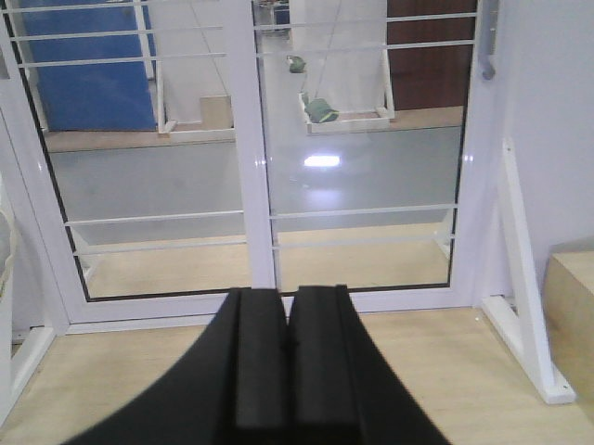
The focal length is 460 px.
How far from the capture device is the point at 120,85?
1.22m

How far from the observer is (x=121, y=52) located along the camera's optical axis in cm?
118.6

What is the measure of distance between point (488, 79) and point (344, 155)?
41.9 cm

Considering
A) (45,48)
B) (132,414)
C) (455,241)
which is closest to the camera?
(132,414)

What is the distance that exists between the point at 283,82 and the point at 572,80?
76.5cm

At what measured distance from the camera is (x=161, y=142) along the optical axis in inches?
50.81

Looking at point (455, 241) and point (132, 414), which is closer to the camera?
point (132, 414)

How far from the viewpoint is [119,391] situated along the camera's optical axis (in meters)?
1.25

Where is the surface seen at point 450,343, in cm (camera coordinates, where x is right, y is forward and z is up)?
(47.7, 136.0, -41.5)

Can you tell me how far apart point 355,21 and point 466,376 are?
0.98 meters

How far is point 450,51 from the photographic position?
1.21 m

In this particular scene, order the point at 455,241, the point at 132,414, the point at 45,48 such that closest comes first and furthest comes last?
the point at 132,414 < the point at 45,48 < the point at 455,241

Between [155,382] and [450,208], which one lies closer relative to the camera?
[155,382]

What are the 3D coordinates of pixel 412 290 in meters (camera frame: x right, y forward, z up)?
(0.400, 1.483, -0.283)

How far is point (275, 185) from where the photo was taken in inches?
52.56

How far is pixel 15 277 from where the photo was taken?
55.37 inches

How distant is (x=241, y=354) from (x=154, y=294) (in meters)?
1.50

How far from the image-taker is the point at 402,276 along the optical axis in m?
1.49

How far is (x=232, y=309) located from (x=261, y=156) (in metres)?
1.18

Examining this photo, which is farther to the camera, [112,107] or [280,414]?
[112,107]

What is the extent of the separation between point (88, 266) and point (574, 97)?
1500 millimetres

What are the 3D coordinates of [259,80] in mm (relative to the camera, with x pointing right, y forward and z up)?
(-77, 1207, 325)

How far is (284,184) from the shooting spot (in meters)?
1.33
